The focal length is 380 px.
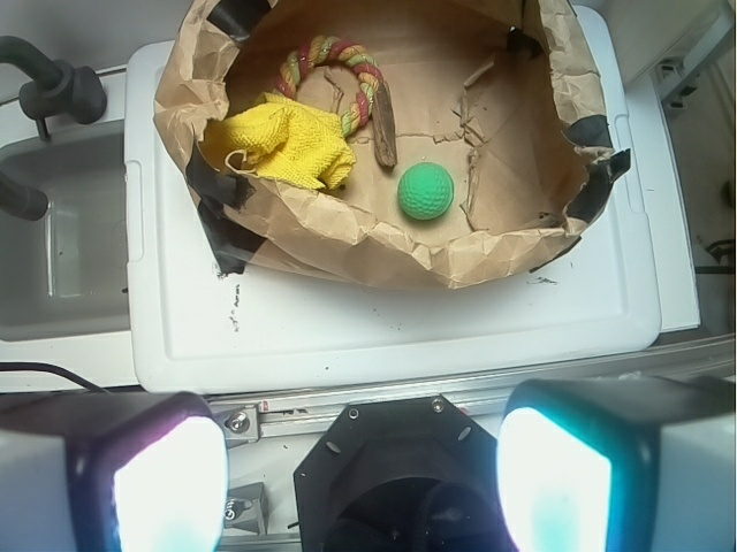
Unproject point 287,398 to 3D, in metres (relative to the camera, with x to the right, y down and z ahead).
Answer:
(-0.047, 0.087, 0.281)

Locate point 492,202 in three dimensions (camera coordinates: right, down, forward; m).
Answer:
(0.110, -0.061, 0.291)

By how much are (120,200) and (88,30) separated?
0.462 feet

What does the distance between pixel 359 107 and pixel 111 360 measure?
0.276m

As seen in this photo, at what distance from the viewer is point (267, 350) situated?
285 mm

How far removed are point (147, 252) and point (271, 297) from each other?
0.337 ft

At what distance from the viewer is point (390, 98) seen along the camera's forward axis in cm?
29.3

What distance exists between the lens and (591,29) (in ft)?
0.935

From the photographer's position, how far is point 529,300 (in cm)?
28.7

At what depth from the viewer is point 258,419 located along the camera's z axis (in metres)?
0.280

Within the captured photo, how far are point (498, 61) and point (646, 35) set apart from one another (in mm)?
108

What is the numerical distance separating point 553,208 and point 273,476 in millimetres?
290

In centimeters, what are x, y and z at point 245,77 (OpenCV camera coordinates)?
(-8.6, -16.8, 30.5)

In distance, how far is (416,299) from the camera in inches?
11.32

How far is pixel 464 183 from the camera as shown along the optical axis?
29.4 cm

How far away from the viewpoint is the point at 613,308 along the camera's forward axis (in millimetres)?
285

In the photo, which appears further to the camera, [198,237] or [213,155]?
[198,237]

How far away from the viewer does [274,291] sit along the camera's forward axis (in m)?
0.289

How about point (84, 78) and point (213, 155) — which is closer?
point (213, 155)

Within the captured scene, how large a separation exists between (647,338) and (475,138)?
208 millimetres
